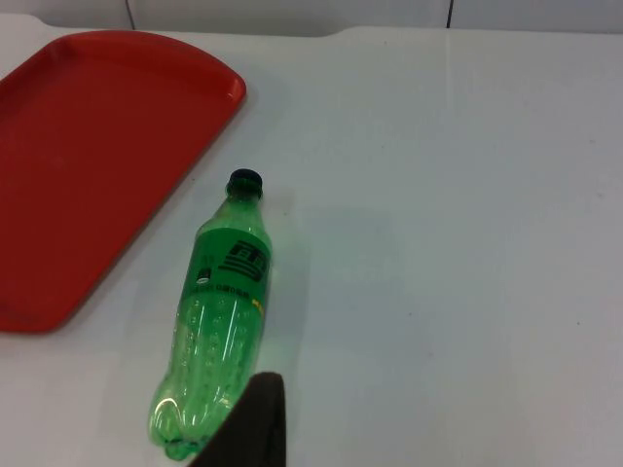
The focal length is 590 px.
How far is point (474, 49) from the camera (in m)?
0.693
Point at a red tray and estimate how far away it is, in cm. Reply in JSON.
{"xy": [111, 112], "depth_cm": 62.8}
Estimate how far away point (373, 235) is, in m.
0.514
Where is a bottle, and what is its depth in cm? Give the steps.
Location: (219, 321)
Edge pixels: (178, 305), (261, 327)
Apparent size = sqrt((261 - 178)^2 + (327 - 305)^2) = 86 px
Real size ≈ 5.9 cm
Depth = focal length * real size / apparent size = 590 * 5.9 / 86 = 40.5 cm
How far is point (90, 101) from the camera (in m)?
0.640
